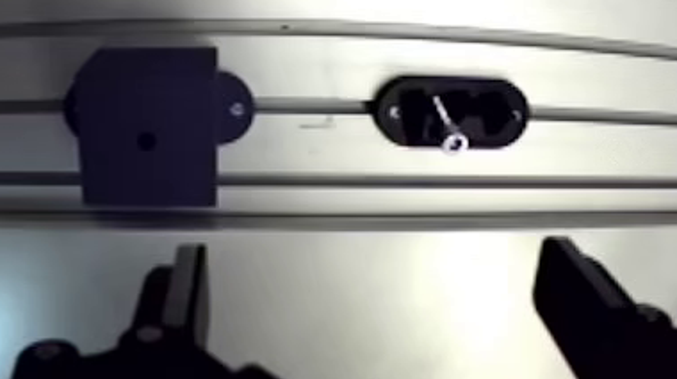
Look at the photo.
Work out how far the surface at 442,32 is from the dark blue block at 148,123. Answer in cm.
19.7cm
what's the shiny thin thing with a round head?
it looks like a small metal screw or bolt.
Report the depth value at the tabletop at 269,283. Answer in cm.
46.3cm
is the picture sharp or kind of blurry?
it's a bit soft and blurry, with a bright glare on the metal surface.
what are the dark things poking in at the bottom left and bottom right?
they're the two fingers of the gripper.
I want to know how far the dark blue block at 148,123 is from the camera. Answer in cm.
34.6cm
